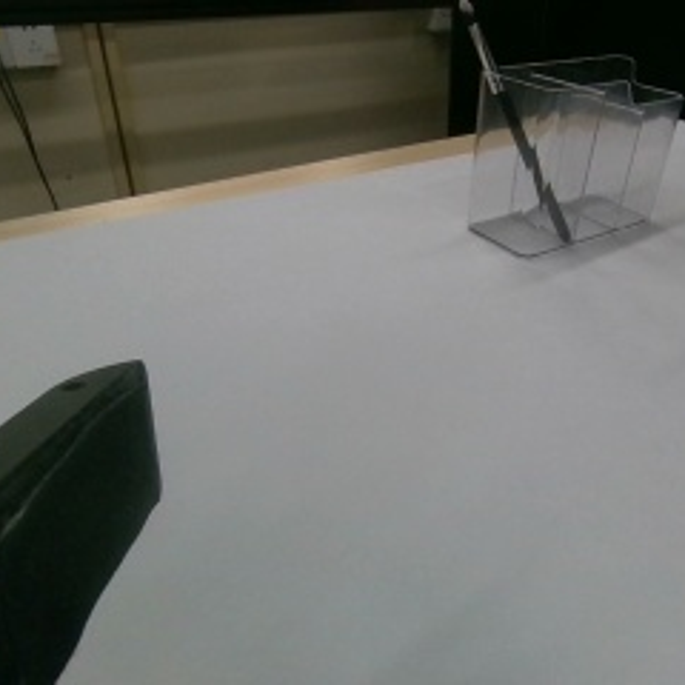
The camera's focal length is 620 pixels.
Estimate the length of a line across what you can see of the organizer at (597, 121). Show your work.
Physical span ≈ 12.1 cm
Edge pixels: (576, 61), (576, 241)
Span in pixels = 241 - 61 = 180 px
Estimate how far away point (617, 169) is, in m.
0.386
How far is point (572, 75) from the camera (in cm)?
40.5
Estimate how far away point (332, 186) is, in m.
0.479
